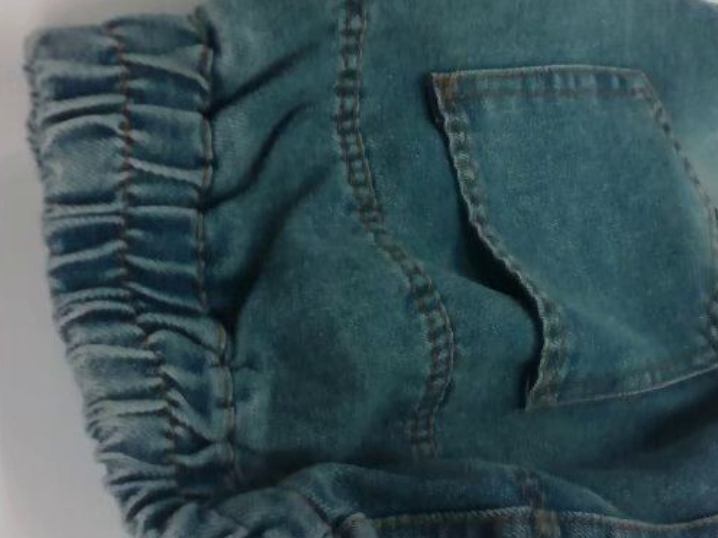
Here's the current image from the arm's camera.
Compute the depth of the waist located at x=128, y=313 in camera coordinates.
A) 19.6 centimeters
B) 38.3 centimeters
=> A
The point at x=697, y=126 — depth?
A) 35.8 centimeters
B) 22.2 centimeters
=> A
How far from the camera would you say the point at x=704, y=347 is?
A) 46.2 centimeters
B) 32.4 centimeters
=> B
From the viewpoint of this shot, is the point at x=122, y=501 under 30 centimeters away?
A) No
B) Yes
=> B
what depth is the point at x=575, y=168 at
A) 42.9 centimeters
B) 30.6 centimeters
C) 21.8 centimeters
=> B
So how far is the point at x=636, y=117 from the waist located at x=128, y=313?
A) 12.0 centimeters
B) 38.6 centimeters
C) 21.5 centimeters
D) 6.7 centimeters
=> C
